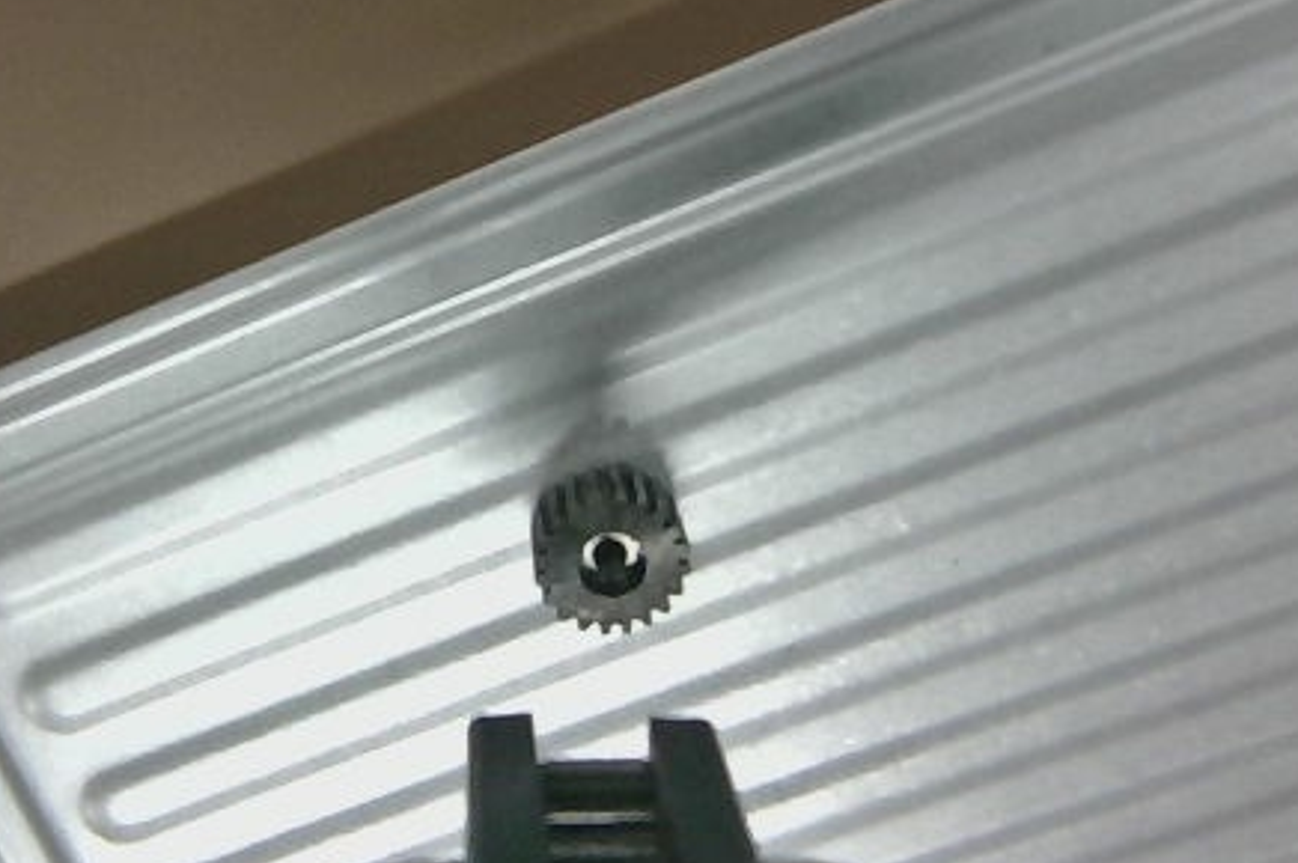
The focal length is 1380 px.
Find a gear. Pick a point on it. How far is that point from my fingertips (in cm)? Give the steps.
Where the fingertips would meet: at (590, 808), depth ≈ 16.0 cm
Gear: at (611, 546), depth ≈ 19.0 cm
Forward = object depth - fingertip depth = 19.0 - 16.0 = 3.0 cm
Right of the fingertips ≈ 0.5 cm
Down from the fingertips ≈ -2.5 cm
Distance = √(forward² + right² + down²) = √(3.0² + 0.5² + (-2.5)²) = 3.9 cm
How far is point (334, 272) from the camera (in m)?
0.188
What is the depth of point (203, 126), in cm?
18.6
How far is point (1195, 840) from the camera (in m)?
0.207
